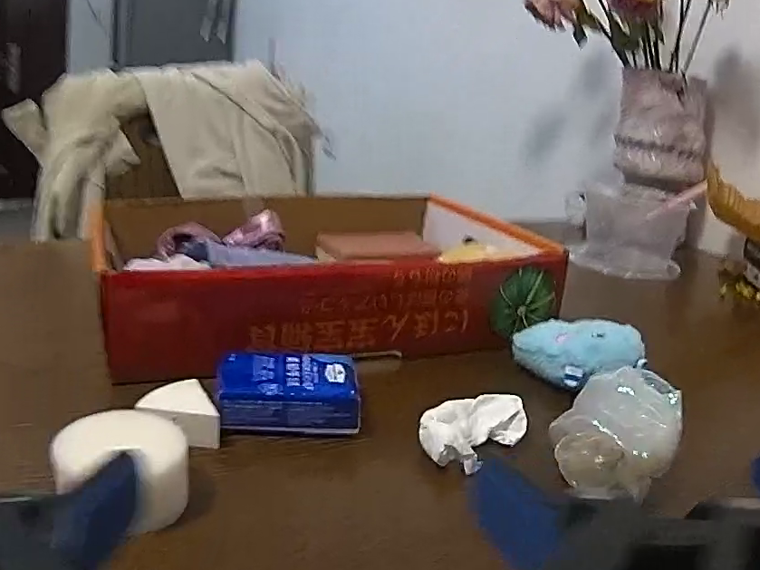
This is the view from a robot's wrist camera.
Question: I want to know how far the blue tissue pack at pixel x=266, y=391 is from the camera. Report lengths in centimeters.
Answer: 34 cm

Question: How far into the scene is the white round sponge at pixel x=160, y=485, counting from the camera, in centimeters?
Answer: 26 cm

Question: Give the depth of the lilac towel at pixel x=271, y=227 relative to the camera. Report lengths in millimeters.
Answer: 566 mm

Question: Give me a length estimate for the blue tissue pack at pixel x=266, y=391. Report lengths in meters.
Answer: 0.07 m

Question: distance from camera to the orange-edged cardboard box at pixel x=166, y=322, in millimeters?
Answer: 387 mm

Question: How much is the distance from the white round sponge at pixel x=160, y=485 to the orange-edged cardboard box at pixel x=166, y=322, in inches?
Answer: 6 in

